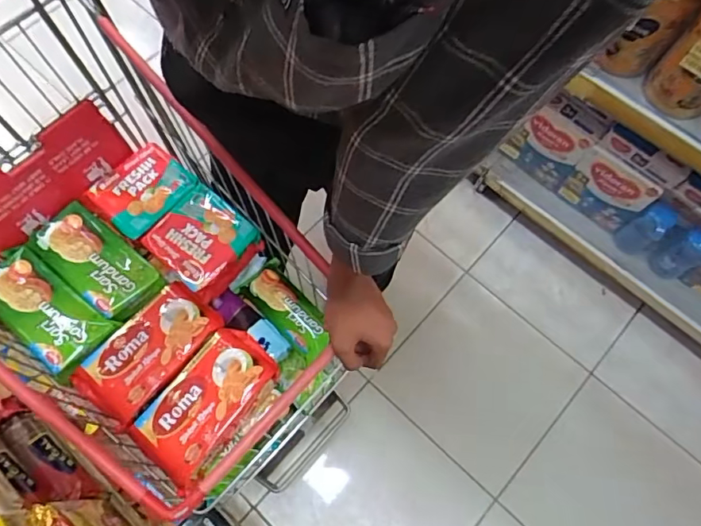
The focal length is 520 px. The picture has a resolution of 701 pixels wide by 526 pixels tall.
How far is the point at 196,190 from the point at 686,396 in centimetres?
136.3

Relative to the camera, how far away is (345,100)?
28.8cm

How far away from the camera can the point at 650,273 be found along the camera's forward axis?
4.440ft

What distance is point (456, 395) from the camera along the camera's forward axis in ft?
4.672

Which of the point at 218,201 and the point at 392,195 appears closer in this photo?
the point at 392,195

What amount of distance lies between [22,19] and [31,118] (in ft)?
0.428

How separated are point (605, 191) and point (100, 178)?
3.646 feet

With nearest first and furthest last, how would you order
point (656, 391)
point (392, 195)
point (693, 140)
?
1. point (392, 195)
2. point (693, 140)
3. point (656, 391)

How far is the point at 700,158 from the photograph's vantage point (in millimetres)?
1053

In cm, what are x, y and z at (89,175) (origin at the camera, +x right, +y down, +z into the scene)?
(-41.3, -13.9, 81.1)

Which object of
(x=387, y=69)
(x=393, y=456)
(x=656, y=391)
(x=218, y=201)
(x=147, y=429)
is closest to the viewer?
(x=387, y=69)

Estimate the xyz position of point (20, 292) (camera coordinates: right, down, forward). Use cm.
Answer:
(-47.4, 4.3, 73.3)

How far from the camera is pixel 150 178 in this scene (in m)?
0.824

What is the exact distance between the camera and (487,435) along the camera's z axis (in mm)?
1383

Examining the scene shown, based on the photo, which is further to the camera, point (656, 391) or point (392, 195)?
point (656, 391)

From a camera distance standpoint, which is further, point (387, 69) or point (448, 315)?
point (448, 315)

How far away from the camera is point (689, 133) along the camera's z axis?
105.5 centimetres

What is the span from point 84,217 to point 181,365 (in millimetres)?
290

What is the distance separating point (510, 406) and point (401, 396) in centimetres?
30.0

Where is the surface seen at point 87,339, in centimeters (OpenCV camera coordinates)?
(-36.5, 10.6, 71.2)

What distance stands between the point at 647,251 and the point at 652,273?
0.061 m

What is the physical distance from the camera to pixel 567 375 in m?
1.460

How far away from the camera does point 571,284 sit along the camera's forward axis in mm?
1473
